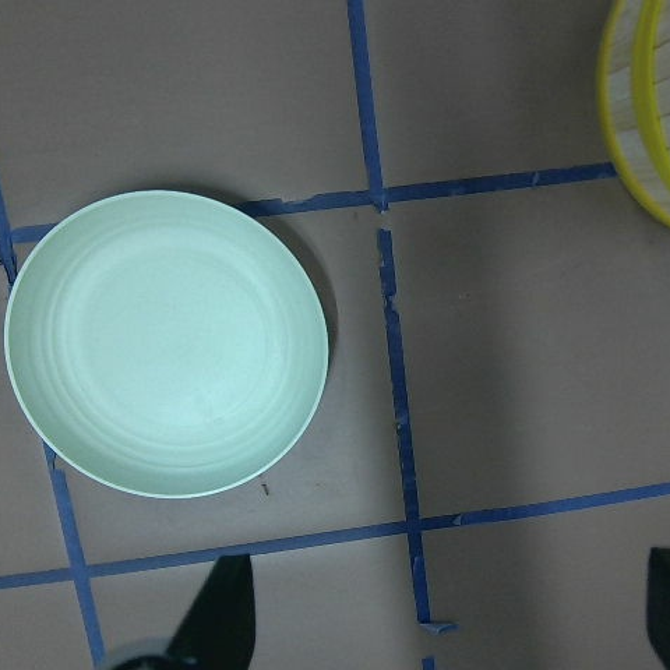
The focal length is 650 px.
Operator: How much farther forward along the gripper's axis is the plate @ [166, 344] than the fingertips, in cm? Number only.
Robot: 28.0
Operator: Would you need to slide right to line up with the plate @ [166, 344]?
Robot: No.
